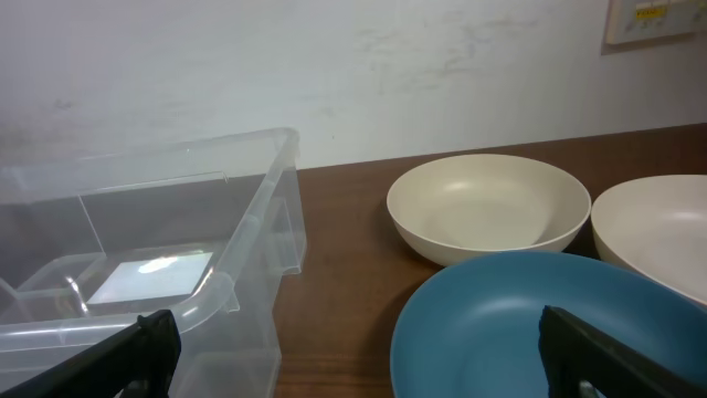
Imagine arms parked at each side of the frame. Which arm, left or right, would need to stretch more to reach the container seen at (150, 230)?
Answer: right
Say the bowl seen at (477, 205) is blown leftward. Does it drift toward the middle or the edge of the image?
Answer: the middle
If this photo were flipped vertically, which side would the container seen at (150, 230) be on, right or left?
Answer: left
